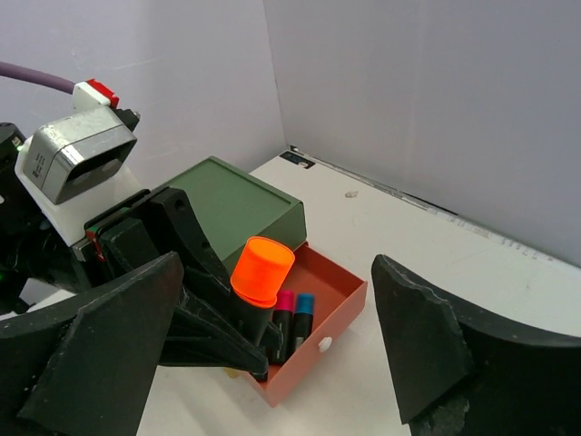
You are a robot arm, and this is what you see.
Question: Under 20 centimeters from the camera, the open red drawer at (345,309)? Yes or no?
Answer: no

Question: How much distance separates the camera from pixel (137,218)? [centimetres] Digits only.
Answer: 21.1

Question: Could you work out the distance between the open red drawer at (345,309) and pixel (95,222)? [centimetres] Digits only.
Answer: 32.5

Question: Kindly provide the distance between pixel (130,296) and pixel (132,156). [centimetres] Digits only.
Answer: 71.7

